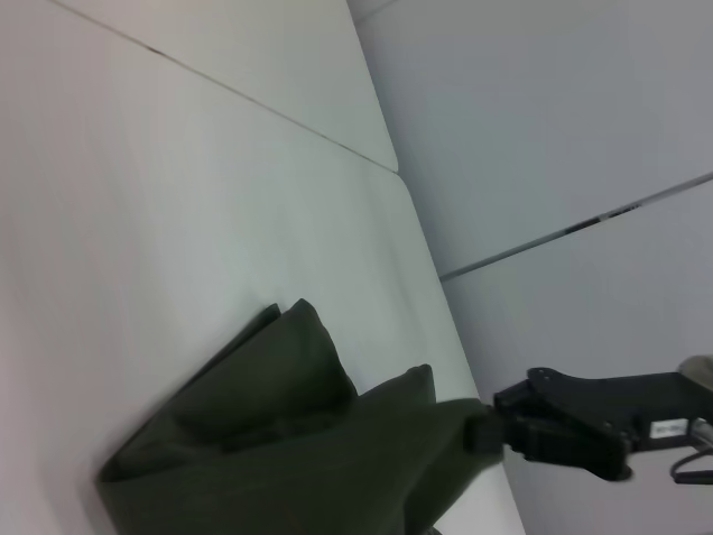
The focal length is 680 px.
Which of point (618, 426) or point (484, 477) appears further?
point (484, 477)

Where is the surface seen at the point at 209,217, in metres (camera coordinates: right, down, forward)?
(-0.097, -0.033, 0.447)

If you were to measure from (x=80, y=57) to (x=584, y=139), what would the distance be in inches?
23.75

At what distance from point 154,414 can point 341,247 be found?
12.18 inches

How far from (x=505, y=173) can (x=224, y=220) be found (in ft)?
1.594

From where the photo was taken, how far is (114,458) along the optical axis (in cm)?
30.2

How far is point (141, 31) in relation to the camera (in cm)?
45.5

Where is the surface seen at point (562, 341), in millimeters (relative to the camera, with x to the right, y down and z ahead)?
(245, 89, 822)

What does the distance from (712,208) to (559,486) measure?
1.187 ft

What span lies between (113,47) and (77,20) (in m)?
0.027

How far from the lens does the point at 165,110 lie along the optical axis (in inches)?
17.59

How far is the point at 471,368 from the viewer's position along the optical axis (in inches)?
34.06

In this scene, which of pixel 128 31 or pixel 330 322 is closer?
pixel 128 31

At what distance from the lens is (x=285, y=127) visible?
0.608m

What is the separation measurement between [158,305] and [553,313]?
22.52 inches

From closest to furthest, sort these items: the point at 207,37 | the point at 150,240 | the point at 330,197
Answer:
the point at 150,240 < the point at 207,37 < the point at 330,197

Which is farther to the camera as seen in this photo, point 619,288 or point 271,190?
point 619,288

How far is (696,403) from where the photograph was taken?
45.5 cm

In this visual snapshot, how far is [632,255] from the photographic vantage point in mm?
792

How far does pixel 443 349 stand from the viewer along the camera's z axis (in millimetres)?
771

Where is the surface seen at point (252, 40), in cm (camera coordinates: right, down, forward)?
(-9.2, -20.2, 61.1)

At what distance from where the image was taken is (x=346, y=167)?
0.713 m

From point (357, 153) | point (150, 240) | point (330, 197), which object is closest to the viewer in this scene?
point (150, 240)
